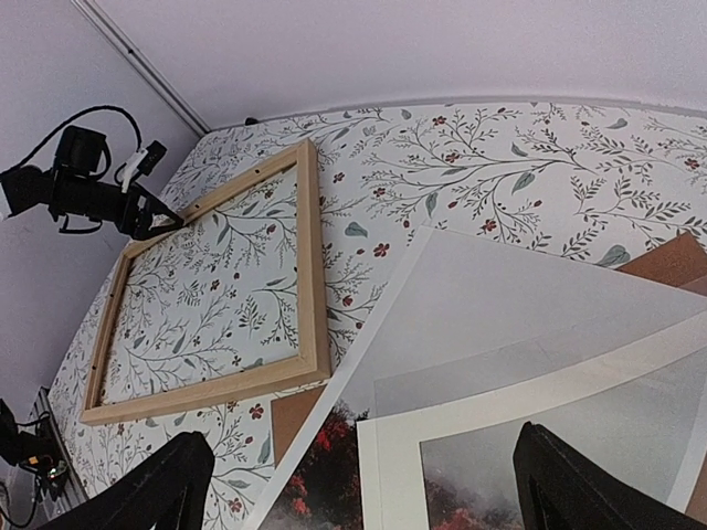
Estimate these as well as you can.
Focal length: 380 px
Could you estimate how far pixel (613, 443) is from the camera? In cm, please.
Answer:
It's 18.8 cm away.
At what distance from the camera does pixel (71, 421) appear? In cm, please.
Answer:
48.6 cm, roughly.
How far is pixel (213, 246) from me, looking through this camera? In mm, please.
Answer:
Around 521 mm.
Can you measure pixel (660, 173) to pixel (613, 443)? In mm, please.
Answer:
About 243 mm.
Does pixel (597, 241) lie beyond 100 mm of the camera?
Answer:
Yes
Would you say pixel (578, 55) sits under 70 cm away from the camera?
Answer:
Yes
